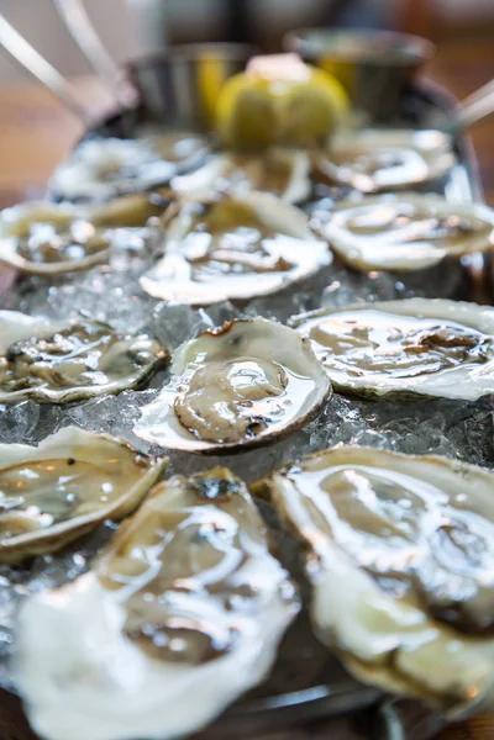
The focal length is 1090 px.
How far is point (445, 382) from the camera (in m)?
0.329
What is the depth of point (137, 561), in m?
0.289
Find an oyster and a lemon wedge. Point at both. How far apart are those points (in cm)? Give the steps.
Oyster: pixel (235, 390), depth ≈ 33.0 cm
Lemon wedge: pixel (279, 104), depth ≈ 49.4 cm
Offset across the image ≈ 12.8 cm
Depth offset = 49.4 − 33.0 = 16.4 cm
Total distance = √(offset across the image² + depth offset²) = √(12.8² + 16.4²) = 20.8 cm
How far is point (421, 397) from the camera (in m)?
0.327
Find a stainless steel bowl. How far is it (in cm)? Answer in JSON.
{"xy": [364, 63], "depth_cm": 57.5}
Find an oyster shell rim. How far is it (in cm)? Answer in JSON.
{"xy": [258, 438], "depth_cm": 31.0}
